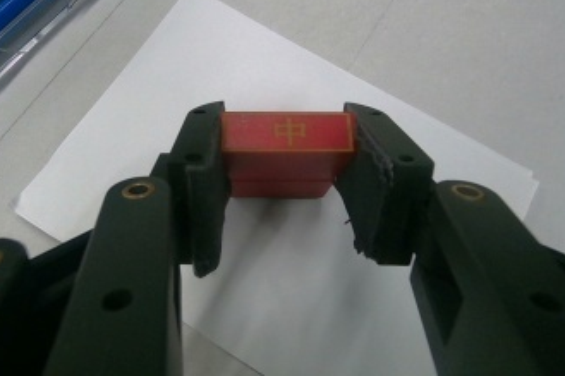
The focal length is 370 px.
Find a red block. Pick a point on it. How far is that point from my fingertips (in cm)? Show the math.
Where the fingertips would meet: pixel (274, 154), depth ≈ 10.8 cm
Red block: pixel (285, 150), depth ≈ 8.0 cm
Ahead = object depth - fingertip depth = 8.0 - 10.8 = -2.8 cm
Right of the fingertips ≈ 0.1 cm
Down from the fingertips ≈ 0.0 cm
Straight-line distance = √(ahead² + right² + down²) = √((-2.8)² + 0.1² + 0.0²) = 2.8 cm
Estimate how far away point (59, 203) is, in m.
0.126
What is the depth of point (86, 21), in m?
0.145
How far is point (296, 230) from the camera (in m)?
0.125
